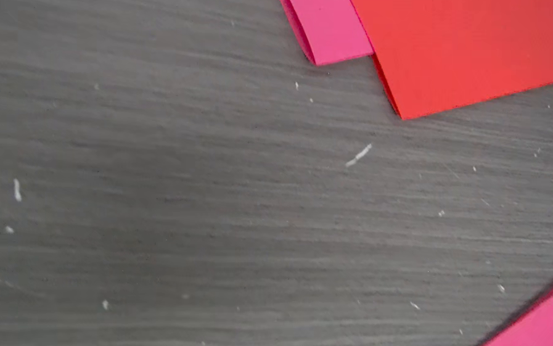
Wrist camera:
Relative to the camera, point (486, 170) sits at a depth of 11 inches.
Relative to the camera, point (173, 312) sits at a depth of 8 inches.
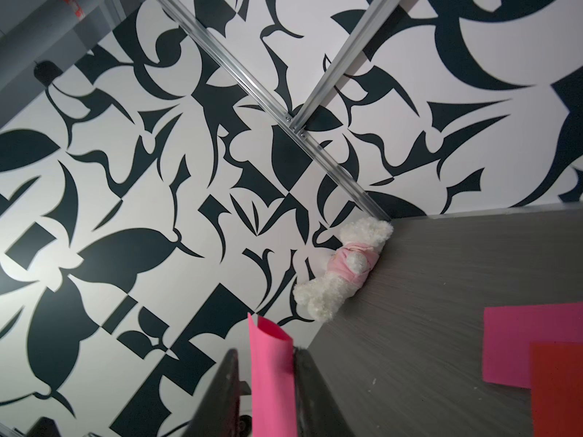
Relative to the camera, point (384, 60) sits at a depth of 17 inches.
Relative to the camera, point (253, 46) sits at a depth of 24 inches.
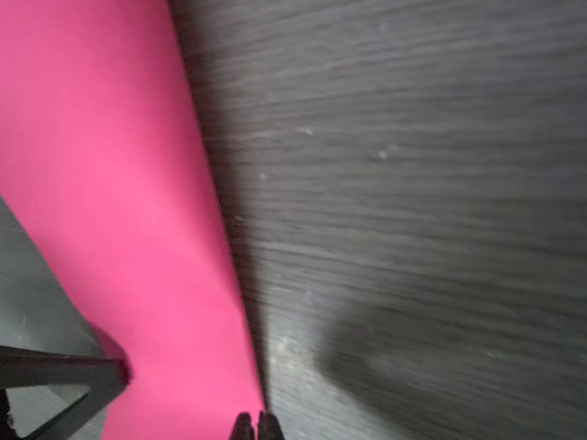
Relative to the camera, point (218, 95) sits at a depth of 5 inches.
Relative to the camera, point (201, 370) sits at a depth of 5 inches.
